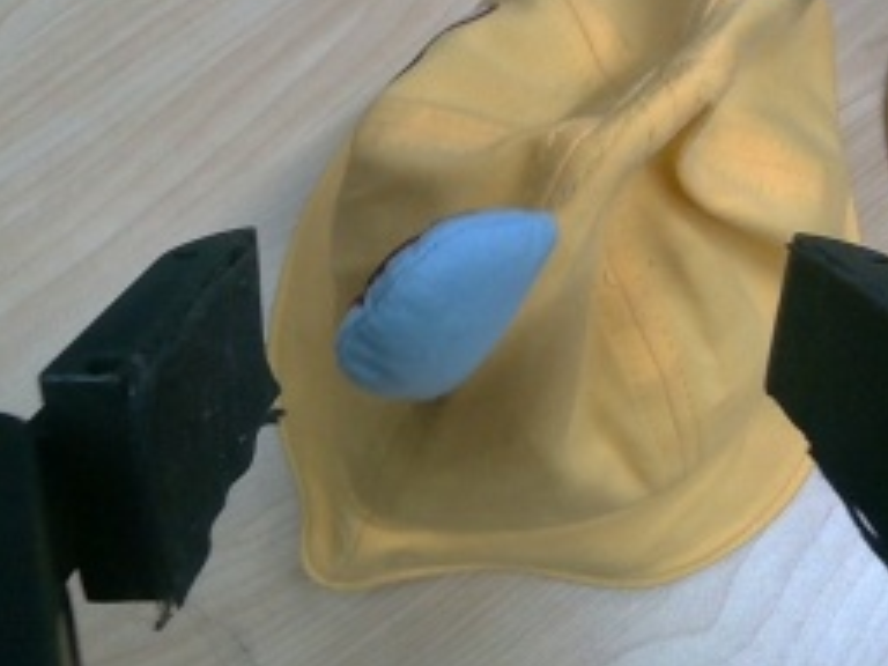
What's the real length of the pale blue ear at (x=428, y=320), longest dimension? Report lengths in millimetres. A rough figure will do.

~39 mm

